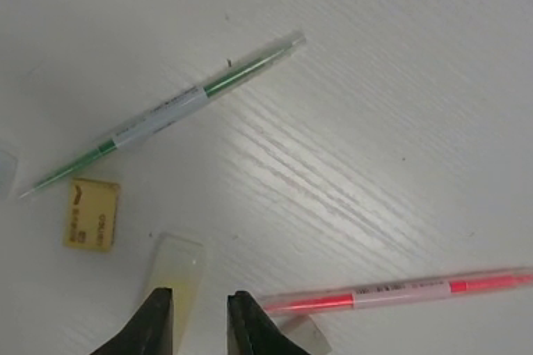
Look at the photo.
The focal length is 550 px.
Looking at the image, the thin green pen at pixel (191, 100) is positioned relative to the small yellow block at pixel (92, 201) in this vertical direction: up.
direction to move the small yellow block at pixel (92, 201) to reach the thin pink pen at pixel (414, 291), left or right: right
In this picture, the thin green pen at pixel (191, 100) is positioned, with respect to the small yellow block at pixel (92, 201), to the right.
Vertical direction in the photo, the thin pink pen at pixel (414, 291) to the small yellow block at pixel (92, 201): up.
